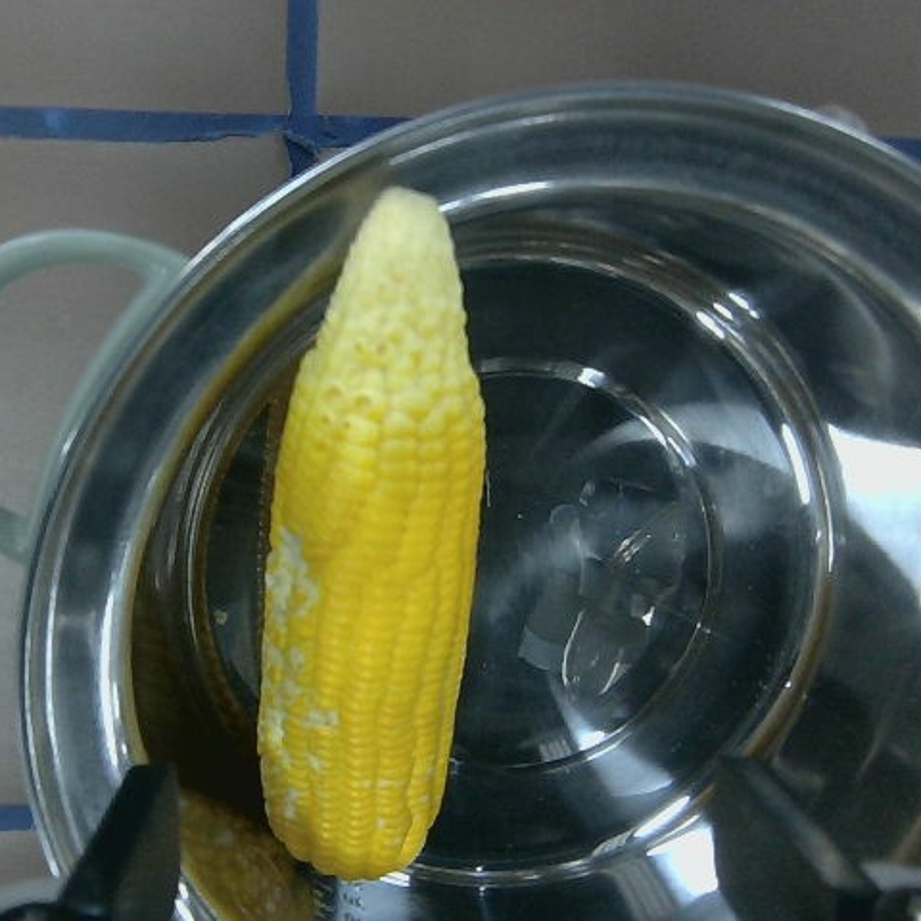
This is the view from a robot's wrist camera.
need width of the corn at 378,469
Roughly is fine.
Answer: ~44 mm
